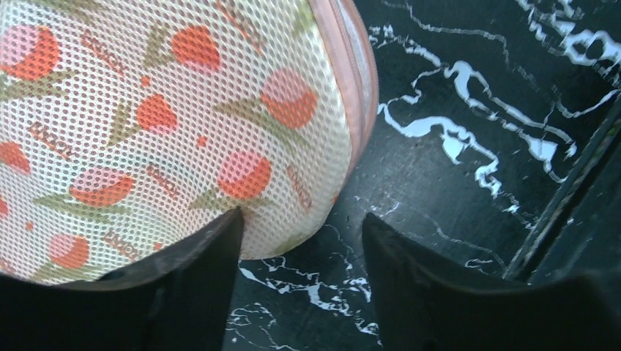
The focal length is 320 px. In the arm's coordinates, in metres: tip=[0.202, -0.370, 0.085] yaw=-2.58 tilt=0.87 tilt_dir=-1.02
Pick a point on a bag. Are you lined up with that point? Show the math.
Bag: pixel (188, 106)
Going straight down, the gripper lands at: (300, 218)
Offset right in the image ≈ -0.049 m
Offset up in the image ≈ 0.051 m
Image right, in the arm's axes = (cos(yaw), sin(yaw)) = (cos(-2.58), sin(-2.58)) = (-0.846, -0.533)
Image up, in the arm's axes = (-sin(yaw), cos(yaw)) = (0.533, -0.846)
Move = offset right × image right + offset up × image up = -0.049 × (-0.846, -0.533) + 0.051 × (0.533, -0.846) = (0.069, -0.017) m
Target = tip + move = (0.202, -0.370) + (0.069, -0.017) = (0.271, -0.387) m
Distance to move = √(0.069² + (-0.017)²) = 0.071 m
Lined up (within 0.02 m)? 0.071 ≥ 0.02, so no
